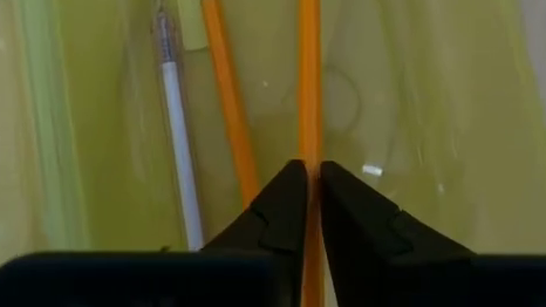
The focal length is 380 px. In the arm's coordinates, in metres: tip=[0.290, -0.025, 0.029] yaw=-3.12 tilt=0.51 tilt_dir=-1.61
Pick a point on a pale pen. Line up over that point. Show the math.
Pale pen: pixel (177, 136)
Going straight down, the gripper lands at: (306, 182)
Error right in the image ≈ -0.047 m
Error up in the image ≈ 0.016 m
Image right, in the arm's axes = (cos(yaw), sin(yaw)) = (cos(-3.12), sin(-3.12)) = (-1.000, -0.022)
Image up, in the arm's axes = (-sin(yaw), cos(yaw)) = (0.022, -1.000)
Move = error right · image right + error up · image up = -0.047 · (-1.000, -0.022) + 0.016 · (0.022, -1.000) = (0.047, -0.015) m
Target = tip + move = (0.290, -0.025) + (0.047, -0.015) = (0.337, -0.040) m
Length of the move = √(0.047² + (-0.015)²) = 0.049 m
Lined up already (within 0.02 m)? 0.049 ≥ 0.02, so no
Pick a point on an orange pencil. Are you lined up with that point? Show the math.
Orange pencil: pixel (224, 77)
Going straight down, the gripper lands at: (306, 182)
Error right in the image ≈ -0.031 m
Error up in the image ≈ 0.037 m
Image right, in the arm's axes = (cos(yaw), sin(yaw)) = (cos(-3.12), sin(-3.12)) = (-1.000, -0.022)
Image up, in the arm's axes = (-sin(yaw), cos(yaw)) = (0.022, -1.000)
Move = error right · image right + error up · image up = -0.031 · (-1.000, -0.022) + 0.037 · (0.022, -1.000) = (0.032, -0.036) m
Target = tip + move = (0.290, -0.025) + (0.032, -0.036) = (0.322, -0.061) m
Length of the move = √(0.032² + (-0.036)²) = 0.048 m
Lined up (within 0.02 m)? 0.048 ≥ 0.02, so no
